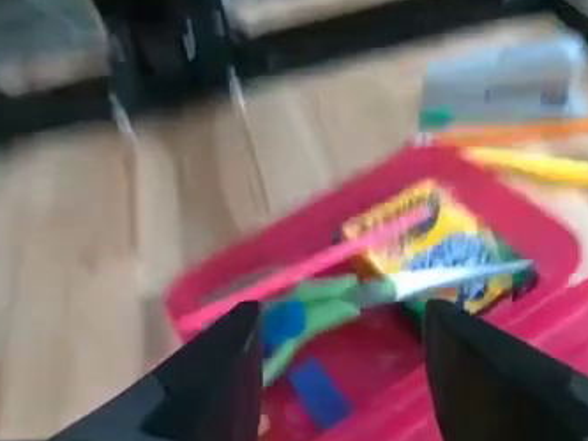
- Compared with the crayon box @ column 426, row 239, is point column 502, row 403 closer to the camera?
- yes
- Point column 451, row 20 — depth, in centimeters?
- ~54.7cm
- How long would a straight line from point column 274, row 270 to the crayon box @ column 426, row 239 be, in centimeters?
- ~9.3cm
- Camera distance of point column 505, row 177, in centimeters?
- ~41.3cm
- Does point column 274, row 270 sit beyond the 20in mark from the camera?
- no
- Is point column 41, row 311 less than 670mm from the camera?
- yes
